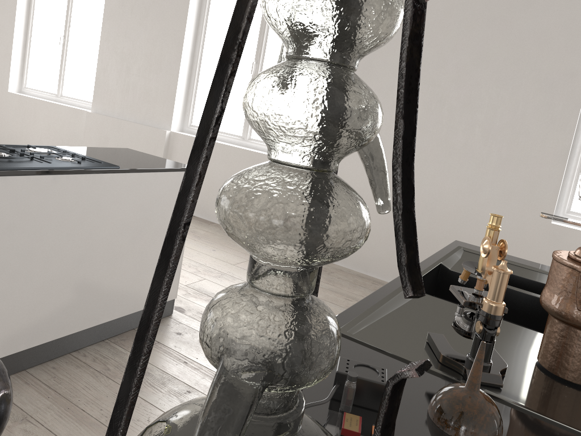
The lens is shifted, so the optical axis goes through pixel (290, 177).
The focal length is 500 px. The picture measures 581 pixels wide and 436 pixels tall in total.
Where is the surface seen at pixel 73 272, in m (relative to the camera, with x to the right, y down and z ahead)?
(-0.98, 0.43, 2.27)

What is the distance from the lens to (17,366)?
7.00 ft

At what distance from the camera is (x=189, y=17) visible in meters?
5.41

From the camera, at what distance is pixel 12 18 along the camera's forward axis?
6958mm

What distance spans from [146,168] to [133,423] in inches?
45.5

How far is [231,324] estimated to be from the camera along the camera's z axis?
0.32 metres

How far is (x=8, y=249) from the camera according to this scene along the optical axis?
197cm

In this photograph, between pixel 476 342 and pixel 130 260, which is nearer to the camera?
pixel 476 342

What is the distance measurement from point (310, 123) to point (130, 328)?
8.75 ft

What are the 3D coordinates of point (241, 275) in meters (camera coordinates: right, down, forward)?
(-0.37, 0.74, 3.82)

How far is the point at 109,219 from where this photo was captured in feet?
7.80

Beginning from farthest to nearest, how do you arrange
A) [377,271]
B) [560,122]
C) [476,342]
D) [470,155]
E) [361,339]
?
[377,271], [470,155], [560,122], [361,339], [476,342]

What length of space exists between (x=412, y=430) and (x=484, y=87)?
11.8 feet

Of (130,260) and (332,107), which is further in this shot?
(130,260)

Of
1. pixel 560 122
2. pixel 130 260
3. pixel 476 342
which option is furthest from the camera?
pixel 560 122

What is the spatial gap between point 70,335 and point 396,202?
7.98 feet

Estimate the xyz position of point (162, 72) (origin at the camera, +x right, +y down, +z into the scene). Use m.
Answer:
(-1.42, -1.17, 5.58)

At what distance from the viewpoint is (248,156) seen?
198 inches

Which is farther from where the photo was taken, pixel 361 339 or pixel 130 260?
pixel 130 260

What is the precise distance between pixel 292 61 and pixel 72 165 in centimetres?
212

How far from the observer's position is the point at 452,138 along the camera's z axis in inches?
159

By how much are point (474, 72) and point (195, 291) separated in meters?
2.68

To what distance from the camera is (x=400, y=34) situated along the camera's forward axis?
13.8ft
